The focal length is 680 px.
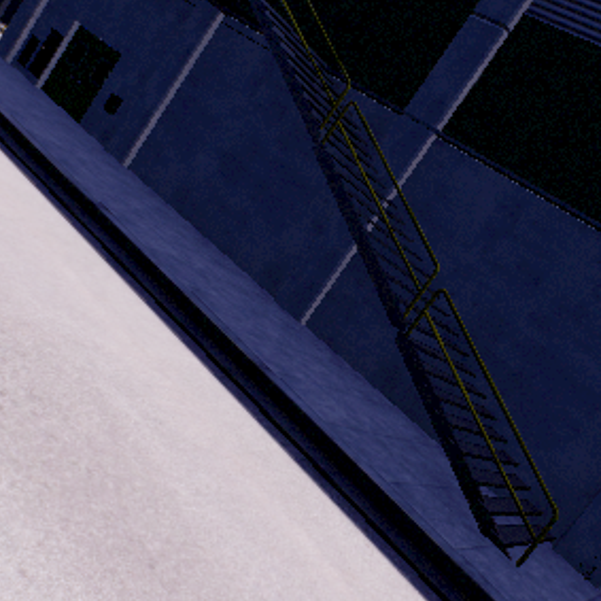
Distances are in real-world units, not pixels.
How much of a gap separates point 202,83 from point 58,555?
16549 mm

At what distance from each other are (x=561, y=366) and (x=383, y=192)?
17.7ft

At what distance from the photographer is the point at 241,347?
10.1 metres

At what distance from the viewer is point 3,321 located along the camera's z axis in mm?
6896

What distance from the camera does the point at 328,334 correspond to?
14627 mm

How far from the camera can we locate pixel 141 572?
4563 mm

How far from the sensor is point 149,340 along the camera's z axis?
889cm

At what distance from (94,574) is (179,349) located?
5.10 metres

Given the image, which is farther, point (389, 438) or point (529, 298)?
point (529, 298)

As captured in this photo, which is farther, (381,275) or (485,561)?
(381,275)

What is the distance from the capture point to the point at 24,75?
79.7 ft

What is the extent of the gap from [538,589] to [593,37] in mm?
10354

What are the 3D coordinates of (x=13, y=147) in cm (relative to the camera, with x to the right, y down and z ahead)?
(-529, -280, 1409)

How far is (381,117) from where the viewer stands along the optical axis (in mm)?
15400

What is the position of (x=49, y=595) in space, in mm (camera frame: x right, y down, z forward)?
(-1386, 1679, 3934)

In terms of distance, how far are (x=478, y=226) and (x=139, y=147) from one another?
10596mm

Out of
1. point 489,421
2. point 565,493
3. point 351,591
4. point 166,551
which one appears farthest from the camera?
point 489,421

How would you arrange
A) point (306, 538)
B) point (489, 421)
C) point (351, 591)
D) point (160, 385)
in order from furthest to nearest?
point (489, 421) → point (160, 385) → point (306, 538) → point (351, 591)

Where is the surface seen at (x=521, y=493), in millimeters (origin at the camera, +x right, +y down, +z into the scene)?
(3904, 3427, 11310)

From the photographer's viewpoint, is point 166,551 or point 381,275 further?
point 381,275

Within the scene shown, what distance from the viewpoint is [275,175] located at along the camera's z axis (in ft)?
55.0

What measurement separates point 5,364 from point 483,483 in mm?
6325

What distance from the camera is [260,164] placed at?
17.1m
